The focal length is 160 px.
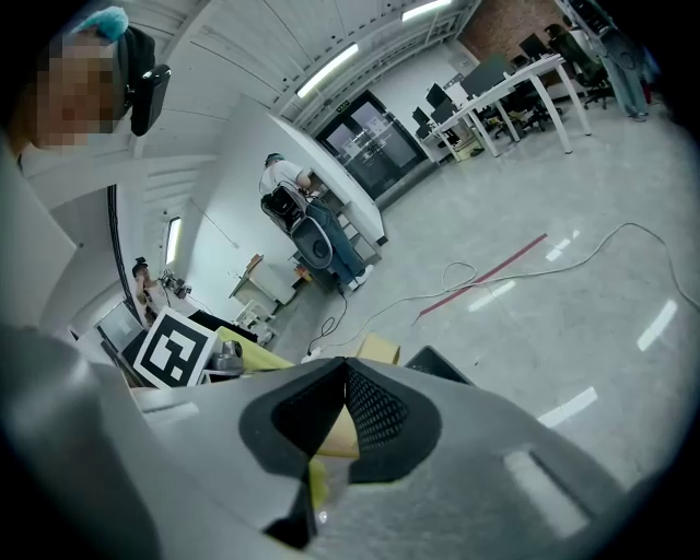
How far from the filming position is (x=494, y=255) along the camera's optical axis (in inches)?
28.15

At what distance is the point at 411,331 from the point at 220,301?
393.7 cm

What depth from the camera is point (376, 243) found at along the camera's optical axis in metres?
2.02

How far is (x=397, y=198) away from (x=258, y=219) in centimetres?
313.4

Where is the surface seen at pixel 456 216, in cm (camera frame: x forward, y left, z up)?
(127.8, -99.2, 53.4)

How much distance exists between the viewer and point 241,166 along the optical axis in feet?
5.93

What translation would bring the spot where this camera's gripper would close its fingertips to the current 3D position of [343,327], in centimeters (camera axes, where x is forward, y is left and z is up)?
(122.8, 1.7, -38.6)

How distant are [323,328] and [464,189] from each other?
2.15 m

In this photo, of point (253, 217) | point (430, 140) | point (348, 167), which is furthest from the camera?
point (348, 167)

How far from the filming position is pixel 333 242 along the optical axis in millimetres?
1498

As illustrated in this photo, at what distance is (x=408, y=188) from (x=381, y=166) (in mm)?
887

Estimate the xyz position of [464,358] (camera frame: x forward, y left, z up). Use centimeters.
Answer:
(52.1, -45.8, -32.5)

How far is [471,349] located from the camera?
52.1 centimetres

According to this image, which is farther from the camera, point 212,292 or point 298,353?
point 212,292

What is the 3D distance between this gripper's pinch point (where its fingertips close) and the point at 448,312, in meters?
0.82

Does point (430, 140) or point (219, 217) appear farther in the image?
point (430, 140)

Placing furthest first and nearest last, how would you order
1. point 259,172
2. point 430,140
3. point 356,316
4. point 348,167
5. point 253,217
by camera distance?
point 348,167
point 430,140
point 253,217
point 259,172
point 356,316

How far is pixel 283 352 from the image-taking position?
132.2cm

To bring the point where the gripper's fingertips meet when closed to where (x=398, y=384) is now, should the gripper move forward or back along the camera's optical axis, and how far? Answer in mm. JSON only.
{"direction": "back", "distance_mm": 32}

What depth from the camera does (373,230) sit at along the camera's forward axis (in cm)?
204.5

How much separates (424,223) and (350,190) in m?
1.11

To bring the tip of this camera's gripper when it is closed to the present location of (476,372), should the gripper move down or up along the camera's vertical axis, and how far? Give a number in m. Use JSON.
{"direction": "down", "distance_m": 0.297}

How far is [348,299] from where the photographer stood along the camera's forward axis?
5.486 feet

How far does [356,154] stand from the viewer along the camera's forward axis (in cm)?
357.5

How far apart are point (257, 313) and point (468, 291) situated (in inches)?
93.21

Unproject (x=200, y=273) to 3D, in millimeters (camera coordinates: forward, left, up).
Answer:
(2848, 3137, 23)

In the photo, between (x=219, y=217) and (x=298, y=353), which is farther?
(x=219, y=217)
